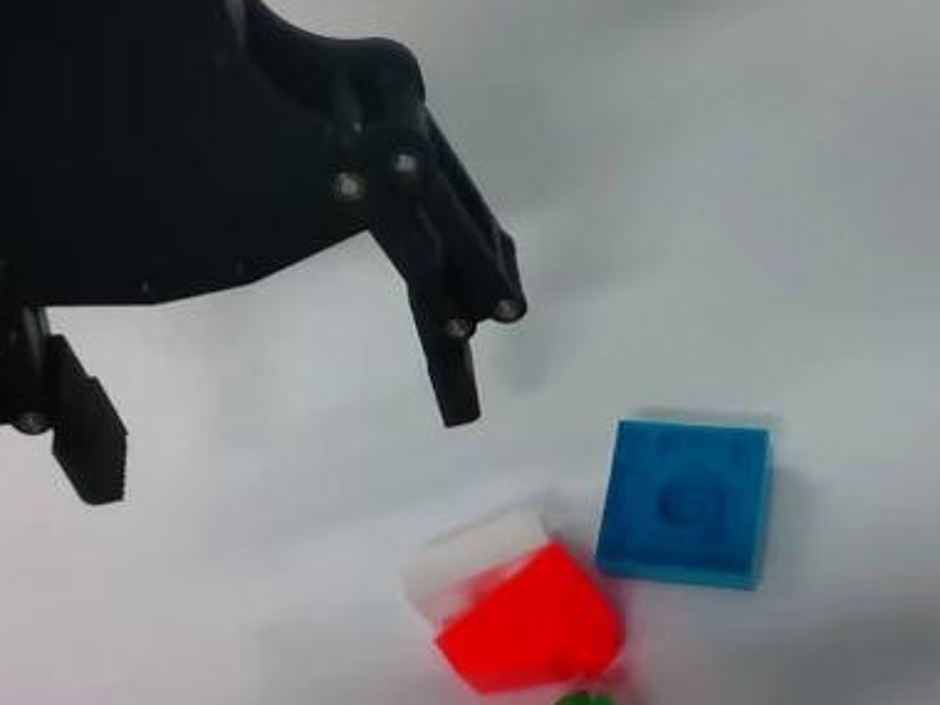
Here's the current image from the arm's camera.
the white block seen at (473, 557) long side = 0.03 m
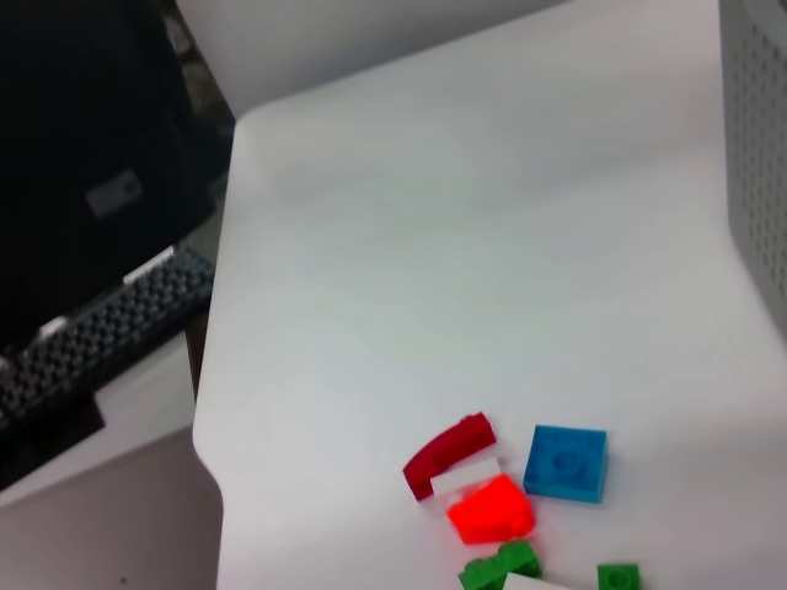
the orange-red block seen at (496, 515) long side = 0.03 m
